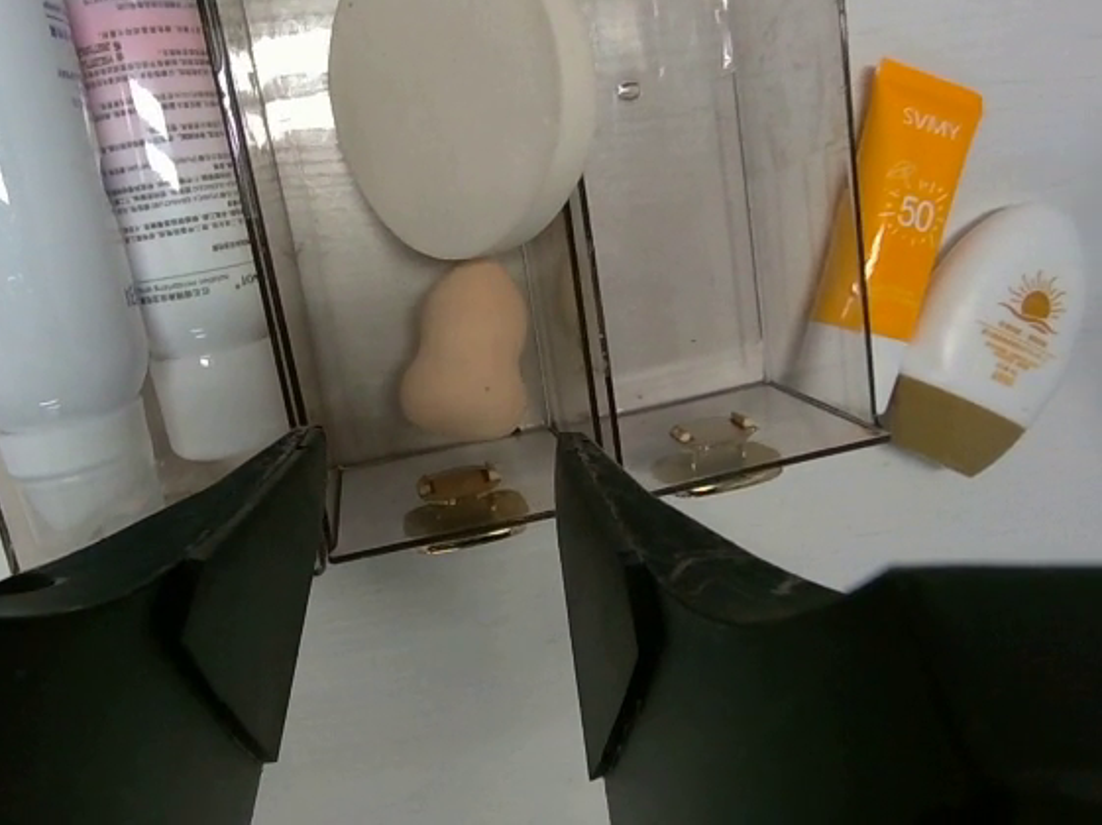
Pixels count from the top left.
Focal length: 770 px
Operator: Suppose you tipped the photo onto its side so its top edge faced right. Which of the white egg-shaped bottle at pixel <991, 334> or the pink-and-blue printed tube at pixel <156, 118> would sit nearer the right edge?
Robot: The pink-and-blue printed tube.
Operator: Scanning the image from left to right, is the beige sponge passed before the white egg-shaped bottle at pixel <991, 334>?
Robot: Yes.
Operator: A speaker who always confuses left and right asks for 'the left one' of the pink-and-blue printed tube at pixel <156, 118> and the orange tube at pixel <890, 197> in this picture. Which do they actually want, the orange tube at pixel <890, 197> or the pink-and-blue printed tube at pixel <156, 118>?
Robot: The orange tube.
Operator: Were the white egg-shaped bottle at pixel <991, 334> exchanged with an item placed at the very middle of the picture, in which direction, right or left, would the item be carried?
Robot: Right.
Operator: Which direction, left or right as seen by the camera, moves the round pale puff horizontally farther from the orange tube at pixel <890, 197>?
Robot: Left.
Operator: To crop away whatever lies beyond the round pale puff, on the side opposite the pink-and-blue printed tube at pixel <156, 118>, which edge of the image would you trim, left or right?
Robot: Right.
